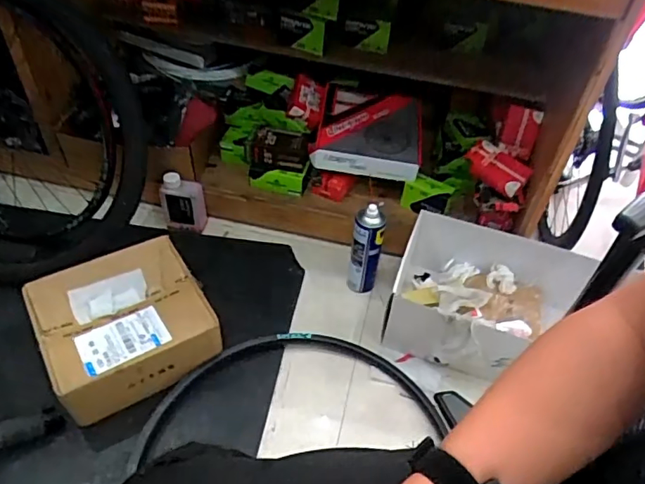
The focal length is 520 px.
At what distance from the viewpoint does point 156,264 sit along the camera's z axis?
1063mm

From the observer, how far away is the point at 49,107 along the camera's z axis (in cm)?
118.1

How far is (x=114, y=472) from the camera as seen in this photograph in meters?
0.91

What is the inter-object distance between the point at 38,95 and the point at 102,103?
18.5 centimetres

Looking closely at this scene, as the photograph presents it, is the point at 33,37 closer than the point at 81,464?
No

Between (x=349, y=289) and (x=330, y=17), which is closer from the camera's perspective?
(x=330, y=17)

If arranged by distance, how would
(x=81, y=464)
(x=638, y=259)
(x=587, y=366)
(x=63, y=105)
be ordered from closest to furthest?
1. (x=587, y=366)
2. (x=638, y=259)
3. (x=81, y=464)
4. (x=63, y=105)

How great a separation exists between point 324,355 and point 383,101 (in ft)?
2.17

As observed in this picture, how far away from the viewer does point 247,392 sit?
1024mm

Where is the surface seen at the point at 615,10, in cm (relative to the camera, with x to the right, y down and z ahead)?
(48.3, -38.2, 81.7)

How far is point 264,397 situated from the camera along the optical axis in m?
1.03

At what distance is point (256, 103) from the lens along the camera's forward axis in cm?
133.6

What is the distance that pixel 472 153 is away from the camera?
118.1 centimetres

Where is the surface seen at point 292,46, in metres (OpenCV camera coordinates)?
(-0.068, -0.454, 1.217)

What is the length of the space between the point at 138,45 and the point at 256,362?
85.1cm

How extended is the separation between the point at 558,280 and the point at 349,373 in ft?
1.75

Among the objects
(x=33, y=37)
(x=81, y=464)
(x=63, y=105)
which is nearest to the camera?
(x=81, y=464)

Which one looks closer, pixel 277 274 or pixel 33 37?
pixel 33 37

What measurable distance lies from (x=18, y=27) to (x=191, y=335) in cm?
67.8

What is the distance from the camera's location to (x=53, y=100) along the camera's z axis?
1158 mm

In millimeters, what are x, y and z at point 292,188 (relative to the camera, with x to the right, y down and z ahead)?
(-70, -131, 1286)

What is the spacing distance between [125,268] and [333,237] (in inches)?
19.38

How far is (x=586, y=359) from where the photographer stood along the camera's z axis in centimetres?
32.3
